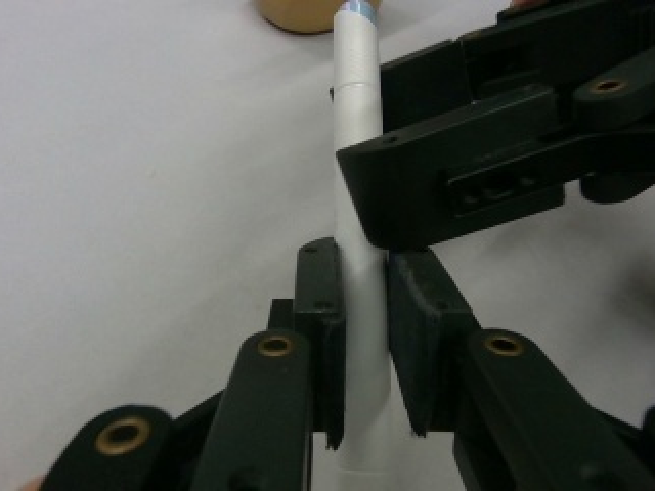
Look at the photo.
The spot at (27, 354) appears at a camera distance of 0.141 m.
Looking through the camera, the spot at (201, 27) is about 0.264 m away.
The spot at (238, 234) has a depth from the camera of 0.177 m.
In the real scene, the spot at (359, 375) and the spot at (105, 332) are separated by 0.101 m, point to point.
